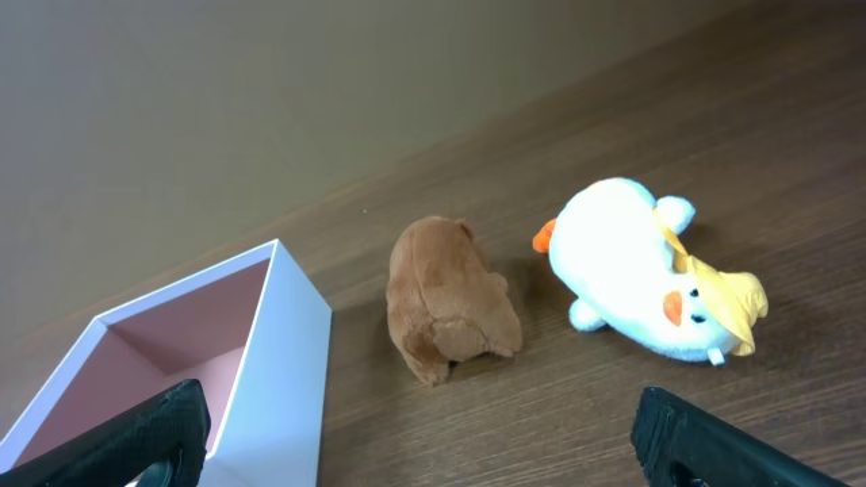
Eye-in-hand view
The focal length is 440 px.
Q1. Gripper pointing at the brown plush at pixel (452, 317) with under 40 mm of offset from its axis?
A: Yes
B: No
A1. B

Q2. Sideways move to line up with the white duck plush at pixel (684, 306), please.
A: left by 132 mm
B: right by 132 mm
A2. B

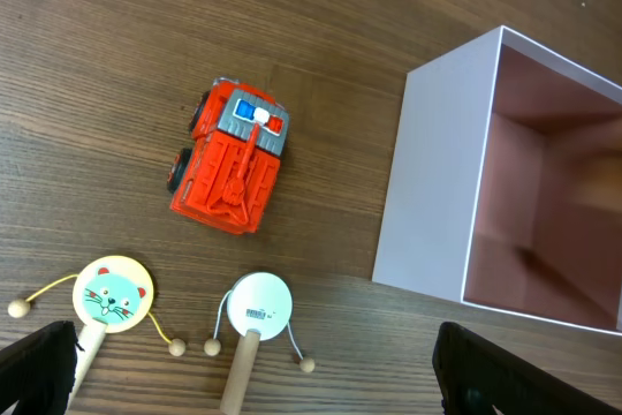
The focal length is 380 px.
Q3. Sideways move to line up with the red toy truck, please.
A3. left by 19 mm

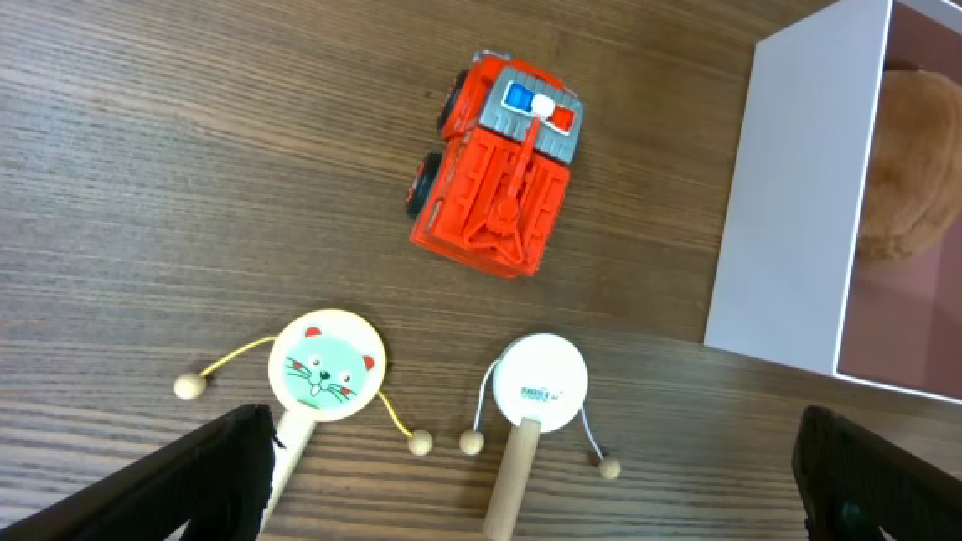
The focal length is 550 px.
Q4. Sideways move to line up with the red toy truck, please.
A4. left by 19 mm

